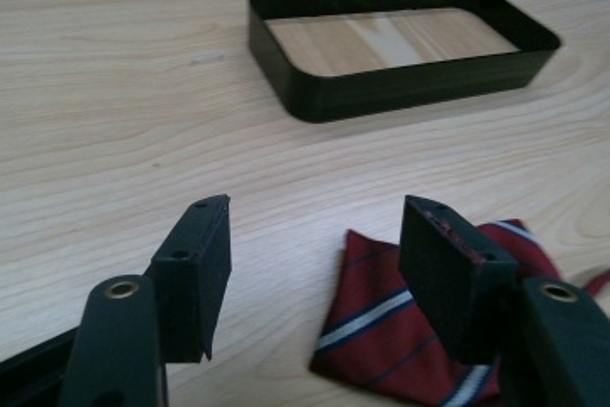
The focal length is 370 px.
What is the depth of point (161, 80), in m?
0.214
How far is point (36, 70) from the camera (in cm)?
20.5
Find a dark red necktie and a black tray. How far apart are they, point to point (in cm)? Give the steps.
Dark red necktie: pixel (380, 351), depth ≈ 12.8 cm
Black tray: pixel (322, 99), depth ≈ 19.5 cm
Offset across the image ≈ 10.8 cm
Depth offset = 19.5 - 12.8 = 6.7 cm
Distance = sqrt(offset across the image^2 + depth offset^2) = sqrt(10.8^2 + 6.7^2) = 12.7 cm
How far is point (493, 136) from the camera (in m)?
0.223
